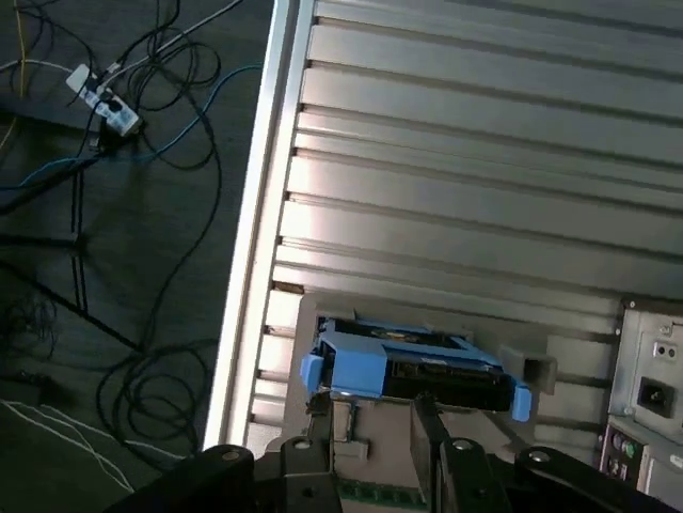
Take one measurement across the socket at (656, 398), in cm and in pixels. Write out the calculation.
Actual size ~ 2.4 cm
Edge pixels: (650, 411), (664, 384)
Size in pixels = sqrt((664 - 650)**2 + (411 - 384)**2) = 30 px
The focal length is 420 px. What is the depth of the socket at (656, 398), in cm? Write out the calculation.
Distance from the camera = focal length * actual size / size in pixels = 420 * 2.4 / 30 = 33.6 cm
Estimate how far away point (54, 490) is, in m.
1.221
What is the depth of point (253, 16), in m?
1.204
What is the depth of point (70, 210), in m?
1.180
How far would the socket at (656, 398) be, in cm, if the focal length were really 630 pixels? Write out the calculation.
Distance from the camera = focal length * actual size / size in pixels = 630 * 2.4 / 30 = 50.4 cm
